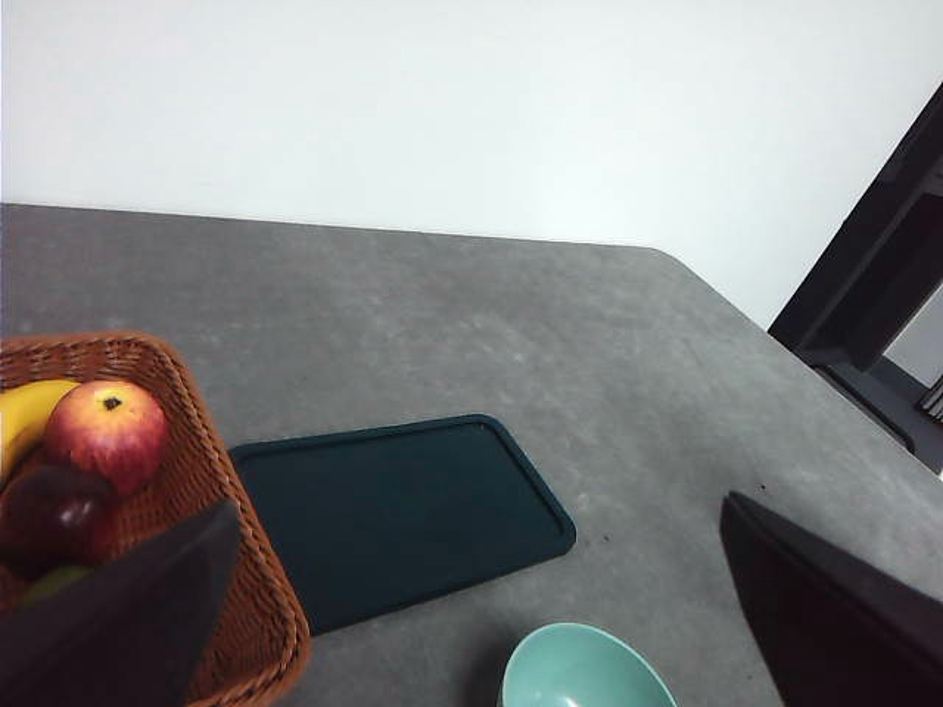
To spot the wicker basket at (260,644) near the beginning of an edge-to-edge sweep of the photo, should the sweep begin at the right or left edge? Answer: left
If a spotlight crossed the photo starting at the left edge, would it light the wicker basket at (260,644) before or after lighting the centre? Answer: before
